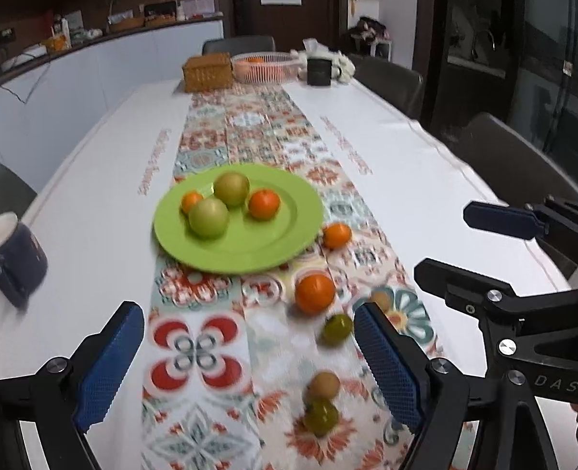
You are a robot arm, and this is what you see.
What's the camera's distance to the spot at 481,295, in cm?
10.3cm from the camera.
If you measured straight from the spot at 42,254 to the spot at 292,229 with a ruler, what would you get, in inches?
approx 13.2in
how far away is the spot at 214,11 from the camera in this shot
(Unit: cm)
The spot at 214,11 sits about 161.8cm away.
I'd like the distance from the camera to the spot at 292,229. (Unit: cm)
Estimated at 35.9cm.
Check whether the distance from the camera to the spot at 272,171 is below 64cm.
yes
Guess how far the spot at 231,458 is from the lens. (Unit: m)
Looks like 0.181m.
